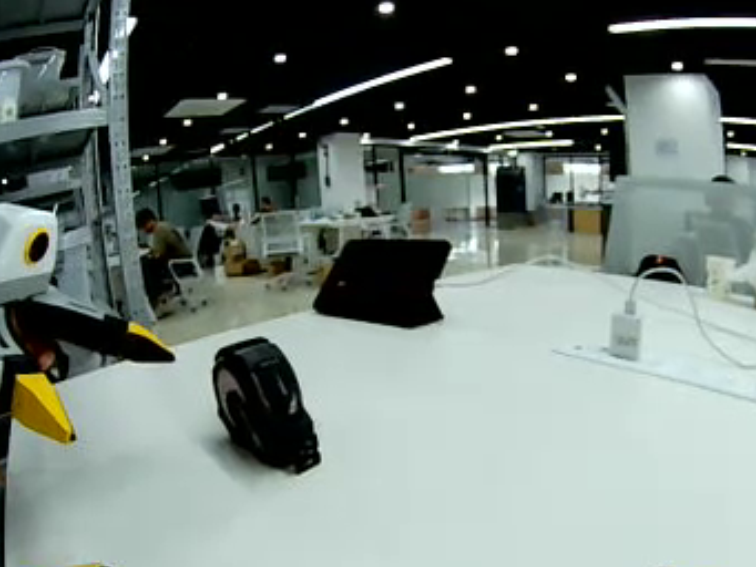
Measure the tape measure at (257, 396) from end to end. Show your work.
Actual span ≈ 9.8 cm
Edges: (237, 344), (285, 468)
Span in pixels = √((285 - 237)² + (468 - 344)²) = 133 px
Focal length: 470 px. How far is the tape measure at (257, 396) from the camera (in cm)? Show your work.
Distance from the camera = focal length · actual span / span in pixels = 470 · 9.8 / 133 = 34.6 cm
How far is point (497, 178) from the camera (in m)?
4.90
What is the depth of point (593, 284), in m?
0.91
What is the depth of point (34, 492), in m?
0.30
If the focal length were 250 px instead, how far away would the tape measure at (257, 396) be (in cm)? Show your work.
Distance from the camera = focal length · actual span / span in pixels = 250 · 9.8 / 133 = 18.4 cm
